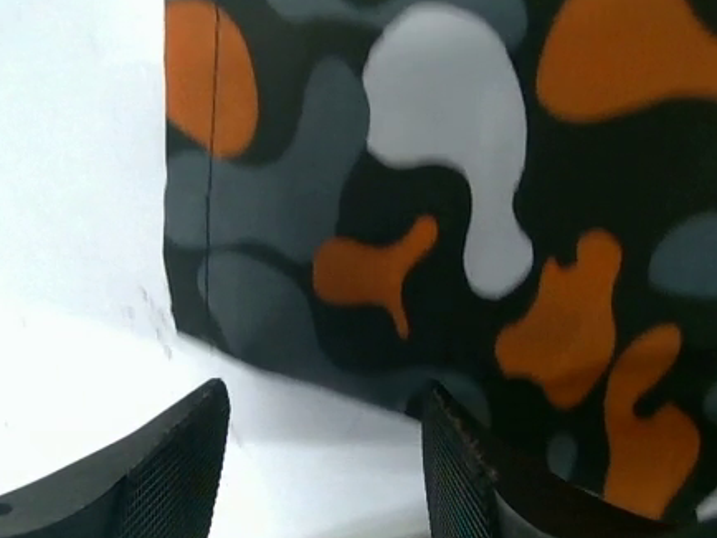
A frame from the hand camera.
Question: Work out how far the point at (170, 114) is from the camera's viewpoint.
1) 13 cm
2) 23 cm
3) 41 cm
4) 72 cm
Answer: 1

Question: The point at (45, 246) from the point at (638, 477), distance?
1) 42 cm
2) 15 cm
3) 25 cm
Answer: 2

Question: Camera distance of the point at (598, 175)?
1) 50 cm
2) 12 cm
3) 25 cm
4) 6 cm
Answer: 2

